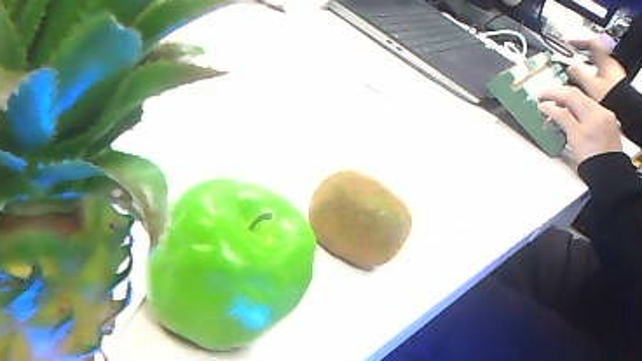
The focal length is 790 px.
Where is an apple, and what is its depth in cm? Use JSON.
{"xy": [231, 260], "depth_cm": 35.8}
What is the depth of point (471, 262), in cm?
62.1
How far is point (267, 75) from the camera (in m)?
0.73
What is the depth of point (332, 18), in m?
1.02
